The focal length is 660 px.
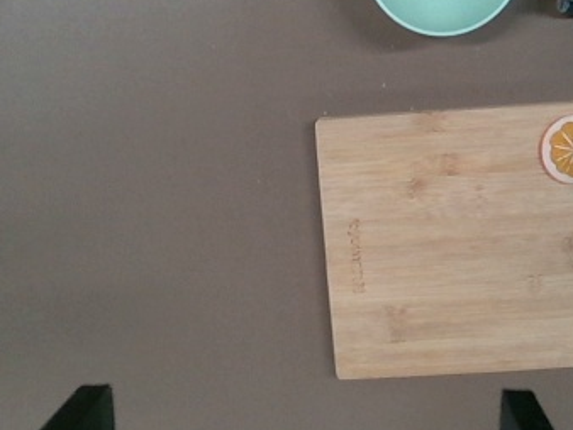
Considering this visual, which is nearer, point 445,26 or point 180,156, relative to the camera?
point 445,26

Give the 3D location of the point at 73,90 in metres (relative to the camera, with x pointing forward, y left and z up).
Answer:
(0.577, 0.181, 0.108)

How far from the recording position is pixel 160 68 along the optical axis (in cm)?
56.2

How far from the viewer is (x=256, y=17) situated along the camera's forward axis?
54.0 centimetres

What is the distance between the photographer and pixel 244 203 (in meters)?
0.584

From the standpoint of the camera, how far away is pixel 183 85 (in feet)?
1.848

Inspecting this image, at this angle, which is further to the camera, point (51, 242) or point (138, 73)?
point (51, 242)

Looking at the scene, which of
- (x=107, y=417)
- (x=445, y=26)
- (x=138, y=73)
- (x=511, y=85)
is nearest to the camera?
(x=107, y=417)

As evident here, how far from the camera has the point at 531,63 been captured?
0.520 m

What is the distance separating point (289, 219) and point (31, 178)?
0.757 ft

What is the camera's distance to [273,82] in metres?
0.553

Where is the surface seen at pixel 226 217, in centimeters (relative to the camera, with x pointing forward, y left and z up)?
(59.0, 5.2, -0.1)

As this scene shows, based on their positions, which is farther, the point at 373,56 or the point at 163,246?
the point at 163,246

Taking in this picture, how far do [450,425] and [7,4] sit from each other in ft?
1.779

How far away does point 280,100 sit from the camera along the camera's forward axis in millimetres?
556

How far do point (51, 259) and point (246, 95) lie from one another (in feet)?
0.773

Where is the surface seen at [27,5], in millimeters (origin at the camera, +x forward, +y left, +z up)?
(562, 216, 177)

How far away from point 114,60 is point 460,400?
1.424ft

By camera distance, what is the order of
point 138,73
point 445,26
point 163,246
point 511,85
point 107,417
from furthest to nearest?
point 163,246, point 138,73, point 511,85, point 445,26, point 107,417

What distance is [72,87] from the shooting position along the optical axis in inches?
22.70

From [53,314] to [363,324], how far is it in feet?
0.940

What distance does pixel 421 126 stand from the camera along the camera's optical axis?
534mm

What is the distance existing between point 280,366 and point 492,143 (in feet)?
0.922
